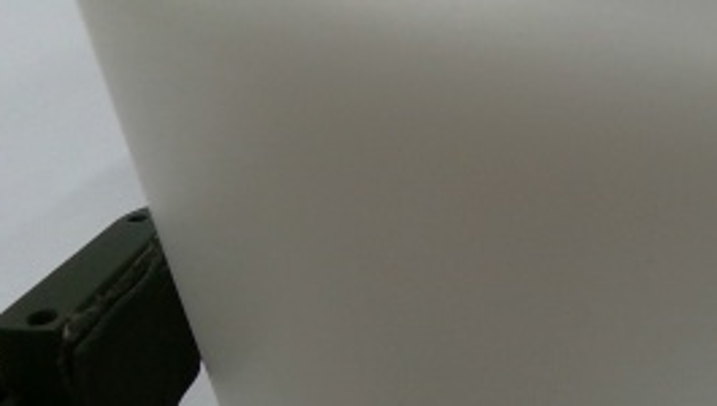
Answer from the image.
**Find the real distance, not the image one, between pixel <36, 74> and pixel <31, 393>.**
~20.7cm

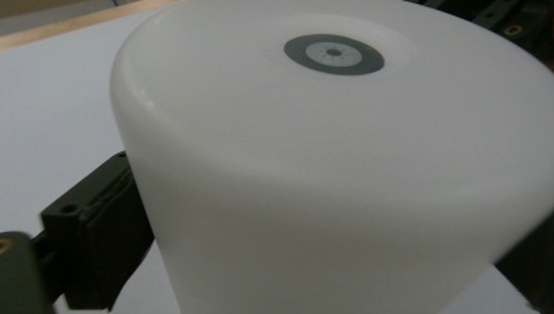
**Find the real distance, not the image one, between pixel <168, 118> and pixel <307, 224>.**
~2.7cm

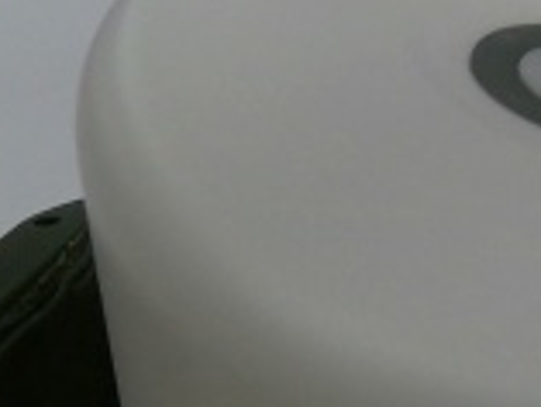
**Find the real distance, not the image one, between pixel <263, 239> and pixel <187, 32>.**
~2.2cm

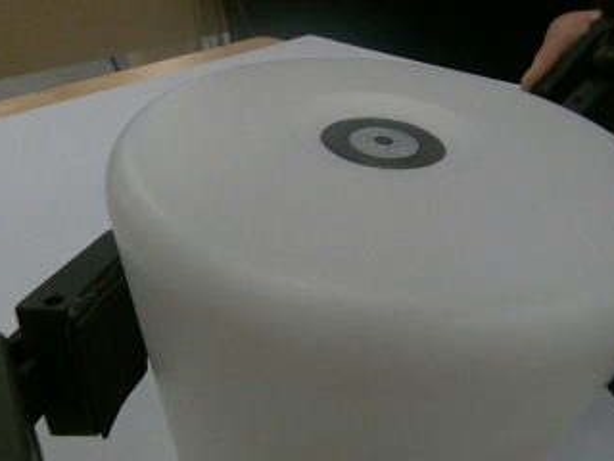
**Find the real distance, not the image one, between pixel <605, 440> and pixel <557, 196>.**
~14.9cm

